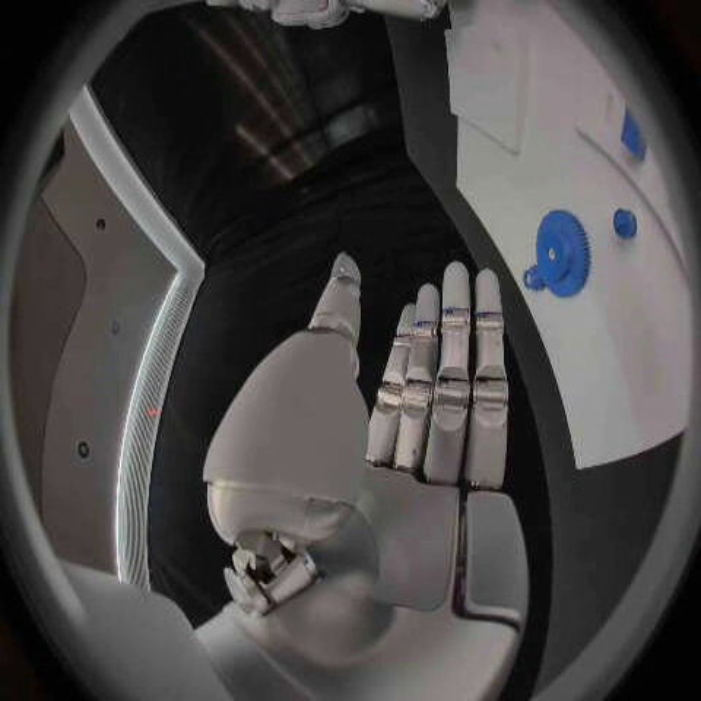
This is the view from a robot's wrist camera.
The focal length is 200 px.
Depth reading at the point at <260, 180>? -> 102.6 centimeters.
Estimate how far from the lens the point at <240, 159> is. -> 90.0 centimeters.
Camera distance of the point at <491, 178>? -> 17.1 centimeters.
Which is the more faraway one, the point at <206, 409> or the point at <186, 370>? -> The point at <186, 370>.
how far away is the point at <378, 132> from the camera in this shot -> 86.0 centimeters.
